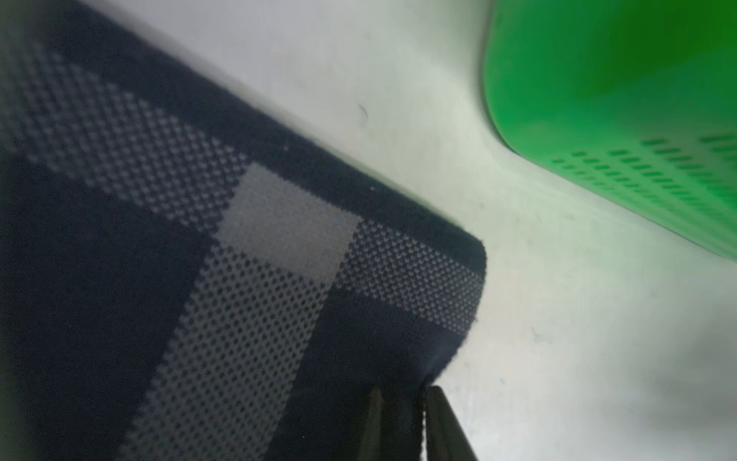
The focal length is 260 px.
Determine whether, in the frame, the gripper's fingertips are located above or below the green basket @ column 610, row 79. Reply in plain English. In the frame, the gripper's fingertips are below the green basket @ column 610, row 79.
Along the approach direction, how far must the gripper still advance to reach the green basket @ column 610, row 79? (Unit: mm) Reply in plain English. Only counting the approach direction, the green basket is forward of the fingertip plane by 18mm.
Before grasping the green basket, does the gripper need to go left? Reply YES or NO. NO
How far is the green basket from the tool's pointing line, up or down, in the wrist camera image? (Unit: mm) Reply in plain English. Viewed through the wrist-mounted camera, the green basket is displaced vertically from the gripper's boresight by 93mm up.
